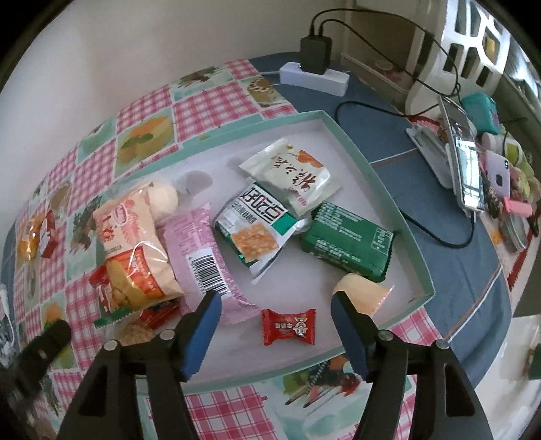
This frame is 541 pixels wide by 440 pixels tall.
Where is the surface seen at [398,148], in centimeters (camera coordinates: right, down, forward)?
(16.3, -11.9, 22.1)

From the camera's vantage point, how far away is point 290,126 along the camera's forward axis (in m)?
0.216

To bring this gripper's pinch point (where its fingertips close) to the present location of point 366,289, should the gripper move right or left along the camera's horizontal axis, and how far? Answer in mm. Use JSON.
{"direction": "right", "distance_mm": 64}

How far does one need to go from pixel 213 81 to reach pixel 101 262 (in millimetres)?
345

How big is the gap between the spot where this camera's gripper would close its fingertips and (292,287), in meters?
0.040

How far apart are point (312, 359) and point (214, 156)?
0.735ft

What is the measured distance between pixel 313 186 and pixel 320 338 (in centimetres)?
12.8

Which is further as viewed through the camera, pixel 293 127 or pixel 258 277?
pixel 293 127

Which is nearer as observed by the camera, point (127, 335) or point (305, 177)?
point (127, 335)

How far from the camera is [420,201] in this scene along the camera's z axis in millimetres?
192

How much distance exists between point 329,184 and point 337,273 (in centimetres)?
8.8

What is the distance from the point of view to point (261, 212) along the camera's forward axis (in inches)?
6.41

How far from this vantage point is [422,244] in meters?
0.175

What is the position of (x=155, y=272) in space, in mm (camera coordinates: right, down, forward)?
(-82, 23, 126)

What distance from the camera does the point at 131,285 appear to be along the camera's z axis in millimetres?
114

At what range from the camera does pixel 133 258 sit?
11.8 centimetres

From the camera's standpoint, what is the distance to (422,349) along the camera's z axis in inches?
2.45

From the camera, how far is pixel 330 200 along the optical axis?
0.193 m

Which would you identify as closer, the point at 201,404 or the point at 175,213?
the point at 201,404

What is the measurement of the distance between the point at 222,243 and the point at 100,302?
0.419 feet

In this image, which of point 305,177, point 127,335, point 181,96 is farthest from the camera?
point 181,96

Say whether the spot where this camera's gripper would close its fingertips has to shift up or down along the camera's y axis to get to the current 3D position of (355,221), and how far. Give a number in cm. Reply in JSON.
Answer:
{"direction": "up", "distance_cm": 5.0}

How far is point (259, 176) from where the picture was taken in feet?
0.623

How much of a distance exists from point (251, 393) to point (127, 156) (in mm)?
344

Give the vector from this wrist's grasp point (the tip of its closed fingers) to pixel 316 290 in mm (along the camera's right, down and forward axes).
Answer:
(34, 6, 35)

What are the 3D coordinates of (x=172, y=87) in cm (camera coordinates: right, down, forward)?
(-19.7, -29.3, 28.8)

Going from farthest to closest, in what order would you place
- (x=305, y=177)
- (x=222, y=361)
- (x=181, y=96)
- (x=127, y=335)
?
(x=181, y=96) > (x=305, y=177) > (x=222, y=361) > (x=127, y=335)
